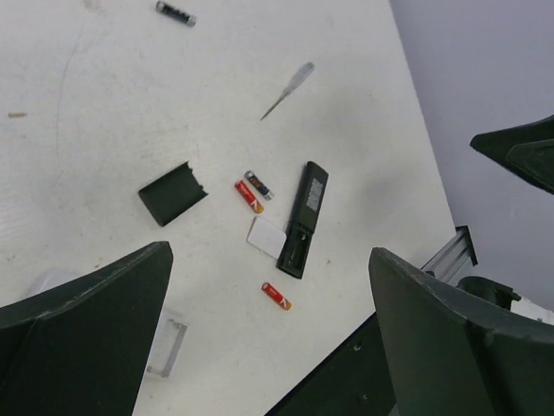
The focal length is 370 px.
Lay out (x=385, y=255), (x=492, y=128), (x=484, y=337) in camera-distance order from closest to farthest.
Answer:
(x=484, y=337)
(x=385, y=255)
(x=492, y=128)

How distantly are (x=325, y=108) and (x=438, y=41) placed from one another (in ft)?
1.204

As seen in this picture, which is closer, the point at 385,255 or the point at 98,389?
the point at 98,389

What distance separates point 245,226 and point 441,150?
567mm

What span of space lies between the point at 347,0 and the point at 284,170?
37.2cm

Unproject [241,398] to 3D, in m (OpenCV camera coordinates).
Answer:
(-0.037, 0.195, 0.378)

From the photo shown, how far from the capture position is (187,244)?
366 millimetres

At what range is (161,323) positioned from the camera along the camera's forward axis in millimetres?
334

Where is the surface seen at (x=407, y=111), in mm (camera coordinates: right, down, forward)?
(258, -190, 730)

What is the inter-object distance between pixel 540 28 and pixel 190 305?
0.718 metres

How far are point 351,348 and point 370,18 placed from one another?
22.75 inches

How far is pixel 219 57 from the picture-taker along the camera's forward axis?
43.0cm

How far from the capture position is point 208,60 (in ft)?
1.375

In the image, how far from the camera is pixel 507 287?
51.7 centimetres

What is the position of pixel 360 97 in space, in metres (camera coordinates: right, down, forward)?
(0.139, -0.185, 0.621)

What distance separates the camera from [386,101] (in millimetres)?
680

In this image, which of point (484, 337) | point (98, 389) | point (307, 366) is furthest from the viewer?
point (307, 366)

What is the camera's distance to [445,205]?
0.777m

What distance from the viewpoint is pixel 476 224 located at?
805mm

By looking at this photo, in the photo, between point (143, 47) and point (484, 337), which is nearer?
point (484, 337)

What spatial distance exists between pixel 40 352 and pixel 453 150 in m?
0.841

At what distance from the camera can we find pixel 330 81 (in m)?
0.572

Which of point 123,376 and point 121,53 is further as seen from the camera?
point 121,53
